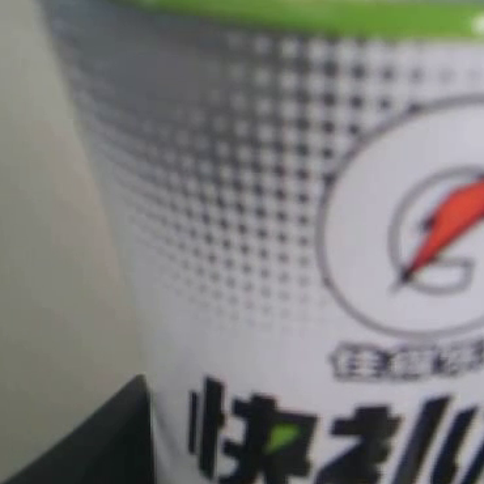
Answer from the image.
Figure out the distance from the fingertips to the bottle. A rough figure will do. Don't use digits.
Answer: three inches
